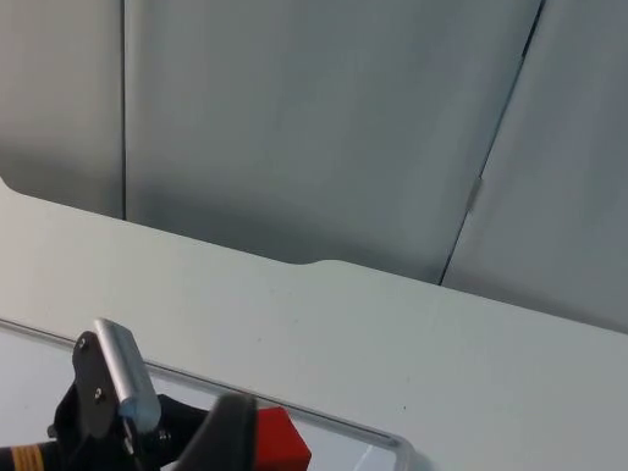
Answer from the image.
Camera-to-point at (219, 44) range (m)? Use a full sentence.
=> From where the picture was taken, the point at (219, 44) is about 0.773 m away.
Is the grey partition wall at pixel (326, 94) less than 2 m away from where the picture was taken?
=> yes
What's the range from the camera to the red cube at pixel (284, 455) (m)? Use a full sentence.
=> The red cube at pixel (284, 455) is at a depth of 0.493 m.
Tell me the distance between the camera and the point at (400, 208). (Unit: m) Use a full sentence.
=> The distance from the camera to the point at (400, 208) is 0.838 m.
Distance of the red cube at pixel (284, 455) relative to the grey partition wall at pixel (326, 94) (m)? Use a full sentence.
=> A straight line from the grey partition wall at pixel (326, 94) to the red cube at pixel (284, 455) would be 0.410 m long.
